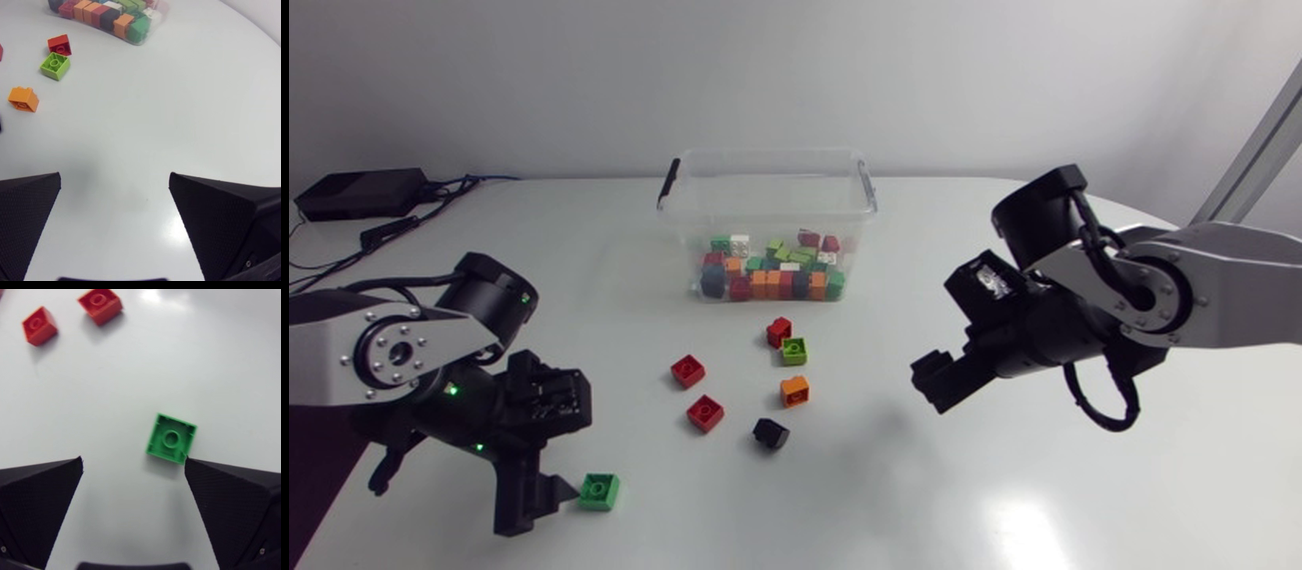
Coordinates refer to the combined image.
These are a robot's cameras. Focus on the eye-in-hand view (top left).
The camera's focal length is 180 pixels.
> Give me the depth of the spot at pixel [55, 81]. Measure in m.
~0.225 metres
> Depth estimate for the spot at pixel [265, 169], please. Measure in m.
~0.251 metres
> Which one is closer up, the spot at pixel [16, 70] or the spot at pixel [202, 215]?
the spot at pixel [202, 215]
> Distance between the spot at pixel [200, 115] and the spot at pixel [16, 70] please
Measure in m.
~0.297 metres
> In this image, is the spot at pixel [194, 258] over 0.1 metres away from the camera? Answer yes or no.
yes
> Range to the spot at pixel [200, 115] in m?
~0.251 metres
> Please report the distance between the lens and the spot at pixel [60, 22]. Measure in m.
~0.260 metres
